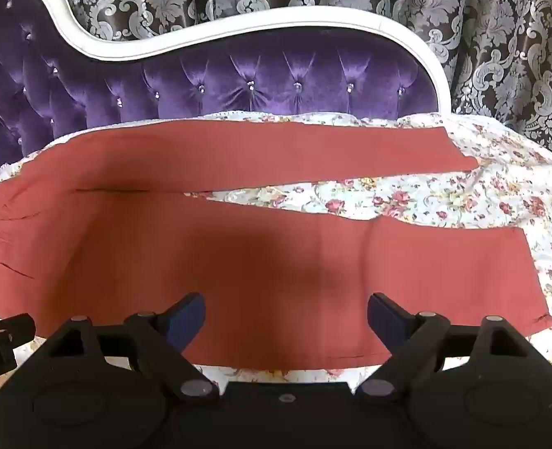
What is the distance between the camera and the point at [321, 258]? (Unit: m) I'd say 0.308m.
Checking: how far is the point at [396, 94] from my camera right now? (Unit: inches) Close to 20.3in.
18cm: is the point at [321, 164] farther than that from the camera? yes
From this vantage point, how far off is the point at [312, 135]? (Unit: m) Close to 0.476m.
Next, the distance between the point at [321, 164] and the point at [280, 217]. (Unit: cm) Approximately 12.0cm.
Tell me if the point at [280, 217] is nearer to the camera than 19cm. no
